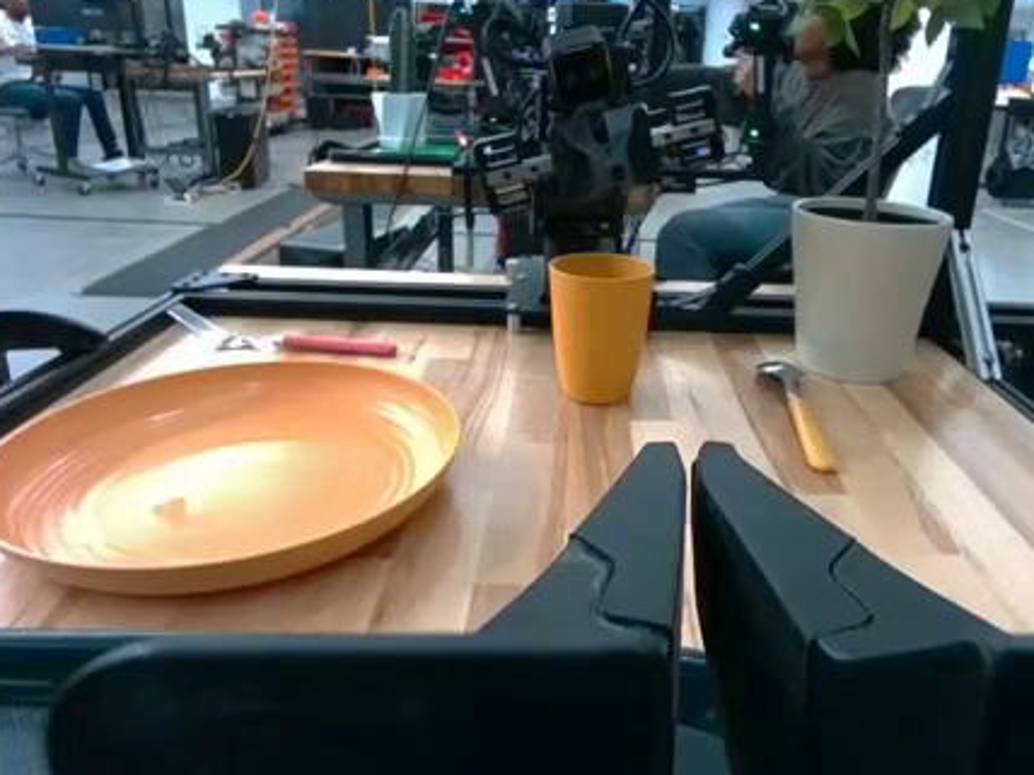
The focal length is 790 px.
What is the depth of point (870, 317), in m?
0.649
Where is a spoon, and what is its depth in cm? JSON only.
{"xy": [781, 373], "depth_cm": 66.2}
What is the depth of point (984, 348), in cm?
70.2
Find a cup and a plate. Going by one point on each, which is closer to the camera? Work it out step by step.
Cup: at (593, 341), depth ~ 58.1 cm
Plate: at (211, 476), depth ~ 47.2 cm
Compare the depths: 47.2 < 58.1
Closer: plate
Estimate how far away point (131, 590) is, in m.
0.356
